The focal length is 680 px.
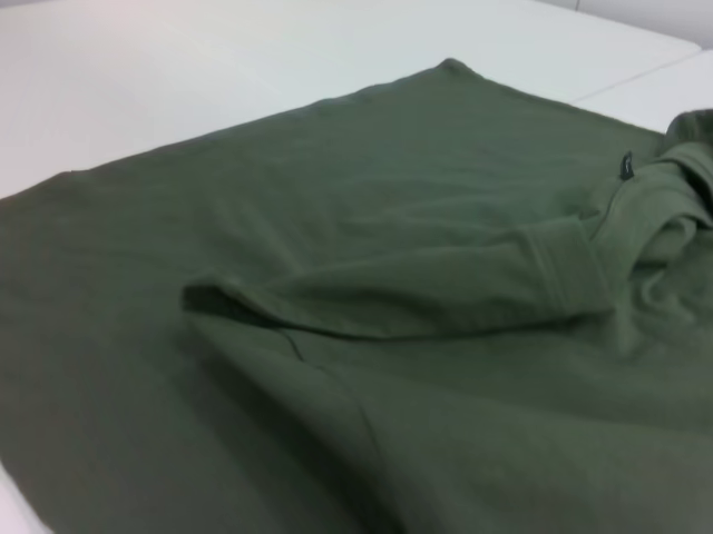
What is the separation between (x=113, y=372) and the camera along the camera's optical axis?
0.305 metres

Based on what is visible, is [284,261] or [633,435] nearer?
[633,435]

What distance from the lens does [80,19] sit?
758 millimetres

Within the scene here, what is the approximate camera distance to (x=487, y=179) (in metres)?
0.461

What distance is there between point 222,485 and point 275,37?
58.9 cm

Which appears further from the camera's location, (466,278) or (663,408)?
(466,278)

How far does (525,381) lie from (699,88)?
0.487 m

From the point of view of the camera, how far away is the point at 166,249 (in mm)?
386

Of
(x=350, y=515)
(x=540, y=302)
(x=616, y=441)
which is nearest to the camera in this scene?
(x=350, y=515)

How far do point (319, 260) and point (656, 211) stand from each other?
0.658 ft

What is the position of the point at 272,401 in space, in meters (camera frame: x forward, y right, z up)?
(0.284, -0.032, -0.054)

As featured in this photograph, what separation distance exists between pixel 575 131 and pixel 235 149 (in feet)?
0.869

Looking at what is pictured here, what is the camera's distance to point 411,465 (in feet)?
0.870

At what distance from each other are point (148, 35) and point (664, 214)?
0.555 meters

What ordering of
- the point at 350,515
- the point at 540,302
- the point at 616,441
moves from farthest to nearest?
the point at 540,302, the point at 616,441, the point at 350,515

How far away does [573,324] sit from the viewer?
34.3 centimetres

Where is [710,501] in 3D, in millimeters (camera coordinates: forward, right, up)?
(257, 136, -86)

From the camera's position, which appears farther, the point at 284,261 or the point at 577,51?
the point at 577,51

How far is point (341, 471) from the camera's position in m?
0.255

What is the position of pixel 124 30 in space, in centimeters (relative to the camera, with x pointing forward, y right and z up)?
(73.0, -23.9, 25.8)

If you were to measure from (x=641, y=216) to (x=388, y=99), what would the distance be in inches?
10.35

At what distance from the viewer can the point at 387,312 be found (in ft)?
1.117

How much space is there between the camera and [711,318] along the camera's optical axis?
1.138ft
